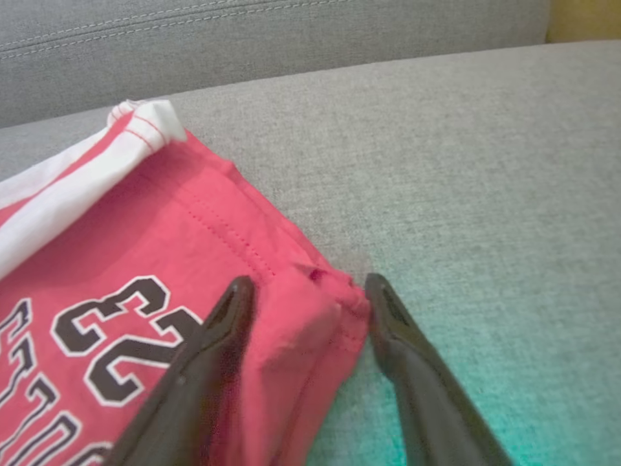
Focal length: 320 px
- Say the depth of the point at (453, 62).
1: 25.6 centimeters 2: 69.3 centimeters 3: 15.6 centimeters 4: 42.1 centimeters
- 3
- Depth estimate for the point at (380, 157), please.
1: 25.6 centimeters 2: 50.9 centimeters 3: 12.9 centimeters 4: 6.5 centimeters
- 3
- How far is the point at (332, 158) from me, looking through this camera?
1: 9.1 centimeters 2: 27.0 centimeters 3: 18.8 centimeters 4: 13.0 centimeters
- 4
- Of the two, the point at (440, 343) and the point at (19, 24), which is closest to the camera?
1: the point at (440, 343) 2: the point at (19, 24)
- 1
